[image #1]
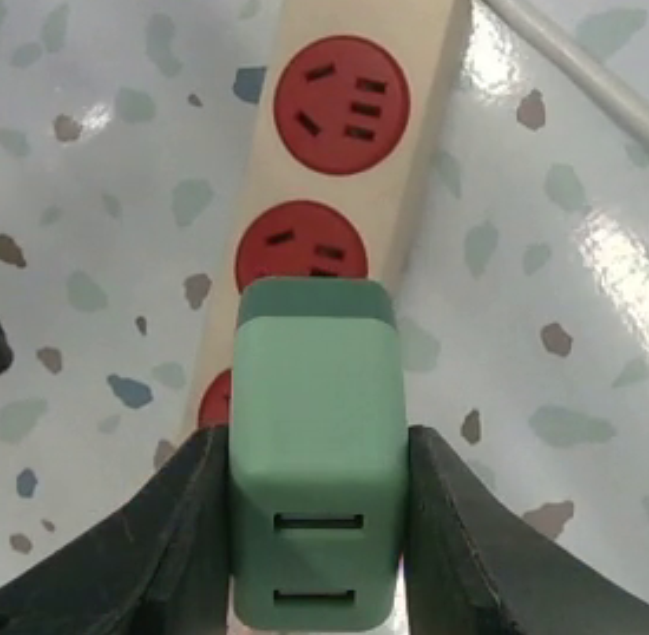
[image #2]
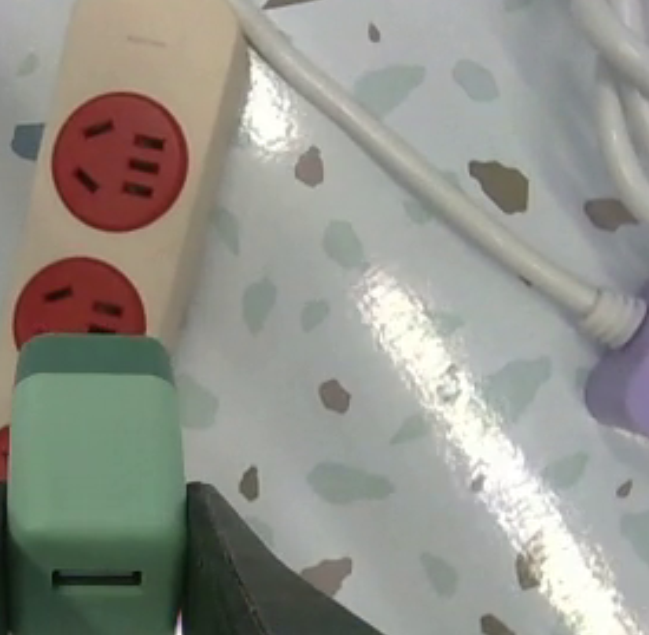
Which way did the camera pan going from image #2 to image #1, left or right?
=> Left
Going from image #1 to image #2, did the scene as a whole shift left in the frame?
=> Yes
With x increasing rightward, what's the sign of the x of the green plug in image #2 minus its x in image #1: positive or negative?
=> Negative
